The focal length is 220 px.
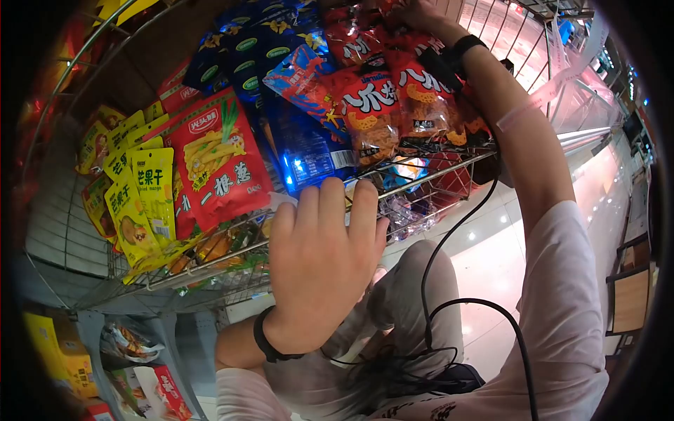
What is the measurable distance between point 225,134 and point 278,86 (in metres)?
0.116

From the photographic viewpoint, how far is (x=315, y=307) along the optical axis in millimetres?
162

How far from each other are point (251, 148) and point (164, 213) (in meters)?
0.191

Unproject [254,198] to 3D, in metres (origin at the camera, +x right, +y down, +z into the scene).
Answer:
(-0.119, -0.021, 0.305)

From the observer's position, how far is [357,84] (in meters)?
0.254

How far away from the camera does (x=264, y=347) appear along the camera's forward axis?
183mm

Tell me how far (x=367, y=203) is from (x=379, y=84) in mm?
188

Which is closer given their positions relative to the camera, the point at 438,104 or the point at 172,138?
the point at 438,104

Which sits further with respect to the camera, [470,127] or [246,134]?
[246,134]

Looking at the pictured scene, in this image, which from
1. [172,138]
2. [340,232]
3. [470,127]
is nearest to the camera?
[340,232]

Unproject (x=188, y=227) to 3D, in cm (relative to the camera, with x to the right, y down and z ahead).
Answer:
(-24.4, 2.5, 29.8)

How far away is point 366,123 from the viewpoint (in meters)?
0.255

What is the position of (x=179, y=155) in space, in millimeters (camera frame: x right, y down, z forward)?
(-257, -94, 280)

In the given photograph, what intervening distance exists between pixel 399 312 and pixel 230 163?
1.439 feet

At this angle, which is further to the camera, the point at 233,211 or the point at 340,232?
the point at 233,211

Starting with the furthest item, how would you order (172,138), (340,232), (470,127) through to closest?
1. (172,138)
2. (470,127)
3. (340,232)

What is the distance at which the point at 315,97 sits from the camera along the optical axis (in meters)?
0.287

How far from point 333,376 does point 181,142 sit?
1.881 feet

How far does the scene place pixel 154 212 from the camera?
279mm

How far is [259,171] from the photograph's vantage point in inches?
12.17

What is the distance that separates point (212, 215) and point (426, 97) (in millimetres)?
331

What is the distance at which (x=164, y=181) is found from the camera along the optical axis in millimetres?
268

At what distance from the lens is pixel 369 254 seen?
0.167 m
